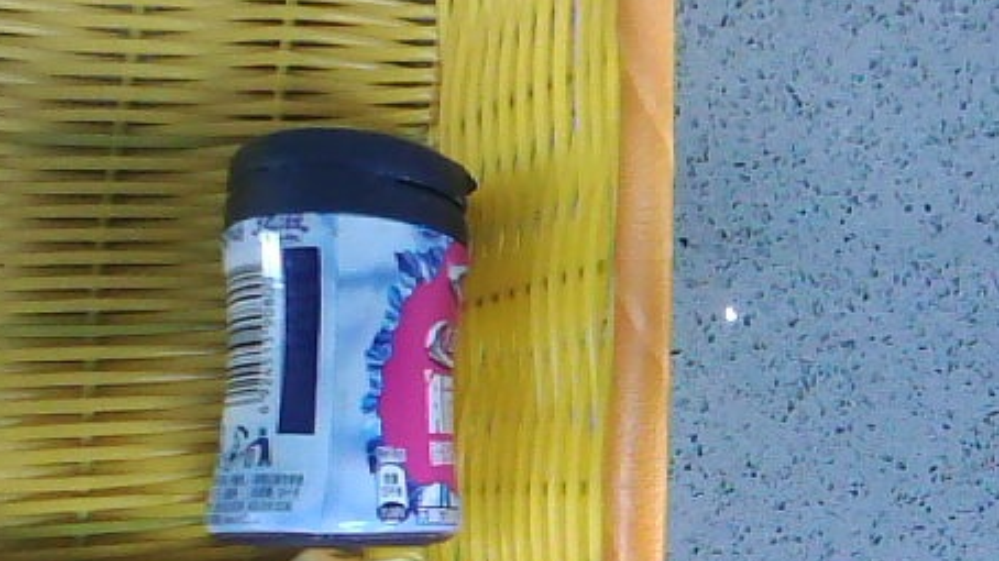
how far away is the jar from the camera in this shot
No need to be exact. roughly 8 inches
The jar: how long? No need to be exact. roughly 3 inches
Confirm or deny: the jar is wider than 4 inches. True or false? false
